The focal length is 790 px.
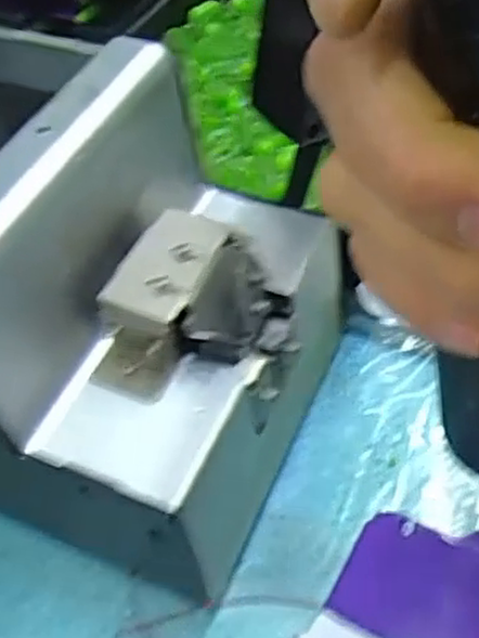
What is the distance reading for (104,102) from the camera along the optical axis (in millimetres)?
250

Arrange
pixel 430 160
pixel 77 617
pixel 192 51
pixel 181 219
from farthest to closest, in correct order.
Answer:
pixel 192 51, pixel 77 617, pixel 181 219, pixel 430 160

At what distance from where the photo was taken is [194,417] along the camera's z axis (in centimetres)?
24.9

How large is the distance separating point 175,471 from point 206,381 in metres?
0.031

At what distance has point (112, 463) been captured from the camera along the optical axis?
24.4 centimetres

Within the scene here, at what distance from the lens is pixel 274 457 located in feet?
1.036

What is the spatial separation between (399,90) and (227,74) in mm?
340

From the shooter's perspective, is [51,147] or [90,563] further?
[90,563]

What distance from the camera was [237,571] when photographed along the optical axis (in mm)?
300

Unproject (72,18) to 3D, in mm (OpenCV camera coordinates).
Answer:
(-121, -216, 552)

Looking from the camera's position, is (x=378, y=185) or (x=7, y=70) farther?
(x=7, y=70)

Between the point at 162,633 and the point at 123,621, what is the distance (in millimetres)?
15

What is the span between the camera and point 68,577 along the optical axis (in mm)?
307

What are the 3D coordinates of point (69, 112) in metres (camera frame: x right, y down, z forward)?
(-0.053, -0.065, 0.243)

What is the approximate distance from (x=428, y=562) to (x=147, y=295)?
0.112 metres

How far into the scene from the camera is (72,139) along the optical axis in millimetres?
242

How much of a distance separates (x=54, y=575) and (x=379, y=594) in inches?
5.86

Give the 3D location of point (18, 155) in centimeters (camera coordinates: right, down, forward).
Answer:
(-6.6, -4.9, 23.5)

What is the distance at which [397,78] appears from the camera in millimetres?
121

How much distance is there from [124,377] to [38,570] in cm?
9.6

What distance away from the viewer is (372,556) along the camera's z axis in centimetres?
20.9

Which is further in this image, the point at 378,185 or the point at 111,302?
the point at 111,302

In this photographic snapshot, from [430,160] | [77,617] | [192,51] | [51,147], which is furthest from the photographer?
[192,51]
